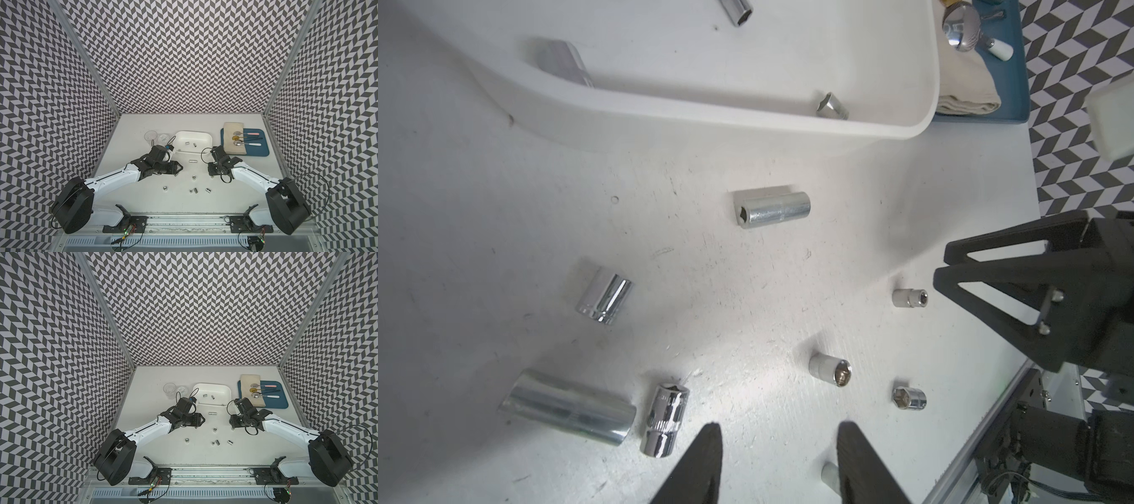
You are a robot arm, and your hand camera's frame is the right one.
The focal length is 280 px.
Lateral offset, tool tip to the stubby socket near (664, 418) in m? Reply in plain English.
Approximately 0.045 meters to the left.
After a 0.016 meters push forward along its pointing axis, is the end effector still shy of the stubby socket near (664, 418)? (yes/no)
yes
